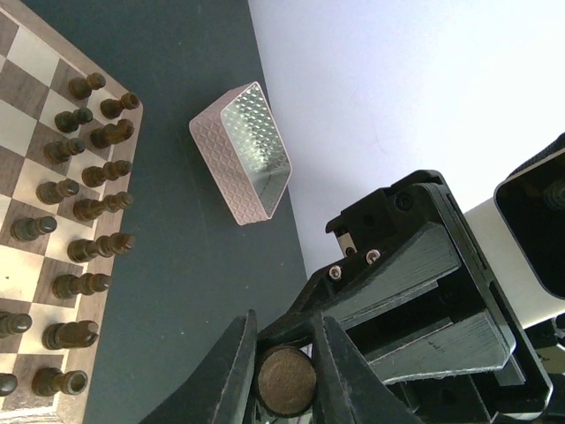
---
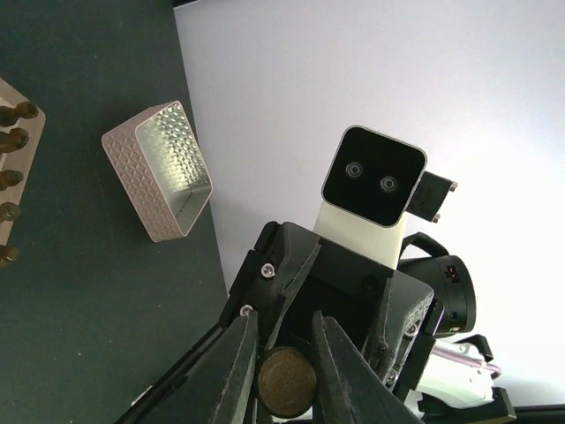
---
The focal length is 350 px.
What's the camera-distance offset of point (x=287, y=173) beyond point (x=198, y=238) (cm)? by 10.8 cm
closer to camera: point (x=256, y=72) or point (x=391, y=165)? It looks like point (x=391, y=165) is nearer.
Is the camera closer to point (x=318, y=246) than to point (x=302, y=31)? yes
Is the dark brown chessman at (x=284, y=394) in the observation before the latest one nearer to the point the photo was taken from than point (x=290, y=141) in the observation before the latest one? yes
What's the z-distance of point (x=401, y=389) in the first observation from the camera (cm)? I'd say 14.7 cm.
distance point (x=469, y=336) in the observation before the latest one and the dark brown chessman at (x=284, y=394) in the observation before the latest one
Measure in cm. Somewhere around 6.8 cm.
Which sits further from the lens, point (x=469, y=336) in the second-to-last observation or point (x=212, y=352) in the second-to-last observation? Point (x=469, y=336) in the second-to-last observation.
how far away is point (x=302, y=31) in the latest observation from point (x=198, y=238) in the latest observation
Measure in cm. Best guess: 49.5 cm.
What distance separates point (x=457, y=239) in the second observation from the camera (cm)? The depth is 72.2 cm.
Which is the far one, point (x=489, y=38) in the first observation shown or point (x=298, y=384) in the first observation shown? I'd go with point (x=489, y=38) in the first observation shown.
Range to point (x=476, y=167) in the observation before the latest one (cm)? I'd say 66.4 cm.
